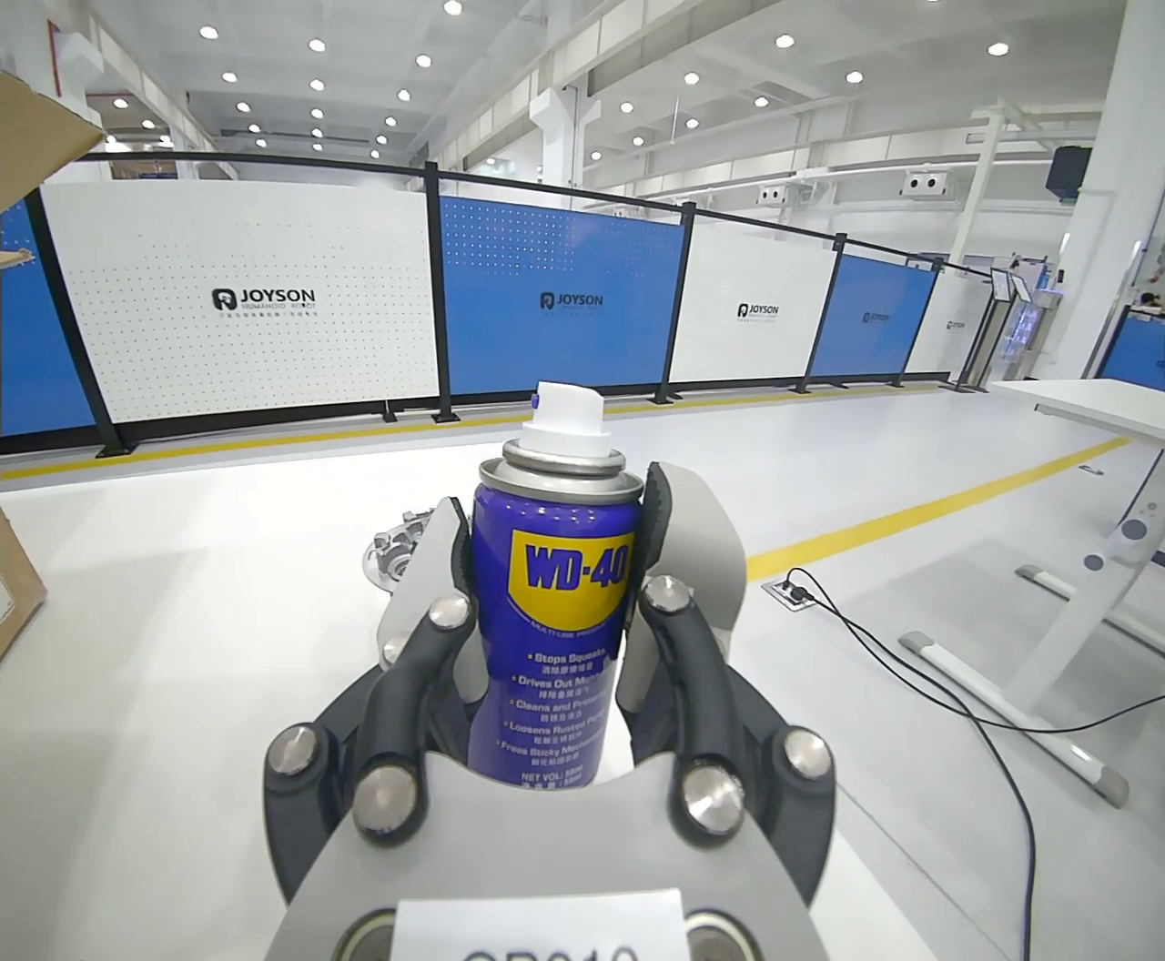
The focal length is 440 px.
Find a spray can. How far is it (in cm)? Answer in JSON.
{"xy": [556, 505], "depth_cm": 9.6}
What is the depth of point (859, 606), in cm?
118.3
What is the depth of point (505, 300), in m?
2.29
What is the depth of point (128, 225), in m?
1.54
